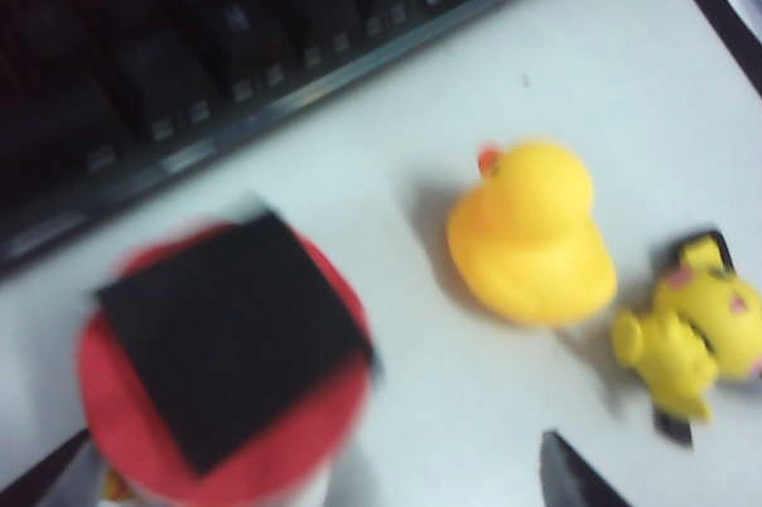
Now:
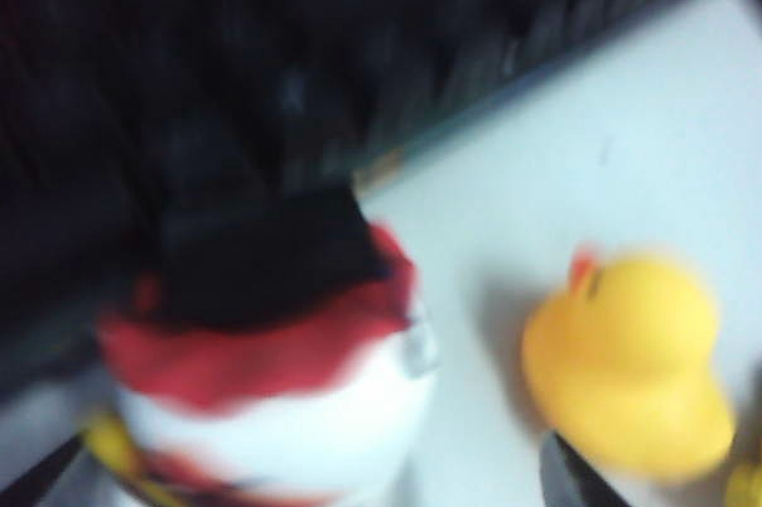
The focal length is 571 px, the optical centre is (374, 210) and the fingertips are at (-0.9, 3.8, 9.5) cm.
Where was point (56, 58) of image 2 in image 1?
out of view
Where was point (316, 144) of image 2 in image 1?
[259, 57]
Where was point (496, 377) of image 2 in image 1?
[426, 260]
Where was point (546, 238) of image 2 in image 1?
[471, 145]
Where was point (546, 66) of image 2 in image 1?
out of view
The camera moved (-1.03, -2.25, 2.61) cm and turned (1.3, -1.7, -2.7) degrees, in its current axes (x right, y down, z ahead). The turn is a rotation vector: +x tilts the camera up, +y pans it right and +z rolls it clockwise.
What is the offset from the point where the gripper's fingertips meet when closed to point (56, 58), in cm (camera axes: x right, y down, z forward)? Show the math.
In image 1: out of view, so can't triangulate
Estimated depth ≈ 10.6 cm
Right of the camera = (x − centre x) × depth ÷ focal length = (56 − 374) × 10.6 ÷ 571 = -5.9 cm
Down from the camera = (y − centre y) × depth ÷ focal length = (58 − 210) × 10.6 ÷ 571 = -2.8 cm
Offset = (right, down, depth) − fingertips = (-5.9, -2.8, 10.6) − (-0.9, 3.8, 9.5) = (-5.0, -6.6, 1.1) cm
Is that point where the fingertips would close? no
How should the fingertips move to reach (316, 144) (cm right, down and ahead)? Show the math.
In image 1: (259, 57)
Lens distortion: small
Corrected for the turn = (259, 57) rotated by (-1.3, 1.7, 2.7) degrees = (284, 67)
Disparity in y = 67 − 144 = -77 px
Pixels from centre = 67 − 210 = -143 px
Depth = (focal length × move down − pixels from centre × move ahead) ÷ disparity = (571 × (-2.25) − (-143) × 2.61) ÷ (-77) = (-1284.75 − (-373.23)) ÷ (-77) = -911.52 ÷ (-77) = 11.8 cm
Right of the camera = (x − centre x) × depth ÷ focal length = (316 − 374) × 11.8 ÷ 571 = -1.2 cm
Down from the camera = (y − centre y) × depth ÷ focal length = (144 − 210) × 11.8 ÷ 571 = -1.4 cm
Offset = (right, down, depth) − fingertips = (-1.2, -1.4, 11.8) − (-0.9, 3.8, 9.5) = (-0.3, -5.2, 2.3) cm
Is that point where the fingertips would close? no
